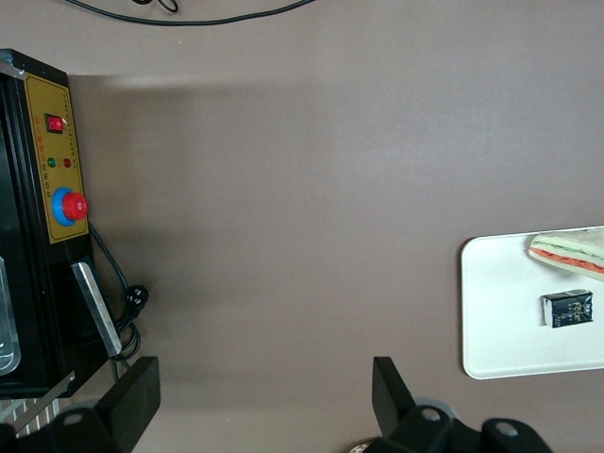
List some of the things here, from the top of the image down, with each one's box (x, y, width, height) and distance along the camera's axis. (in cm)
sandwich: [528, 227, 76, 54]; 51.5 cm
white rectangular tray: [461, 232, 143, 147]; 61.9 cm
small black box: [542, 289, 51, 39]; 58.5 cm

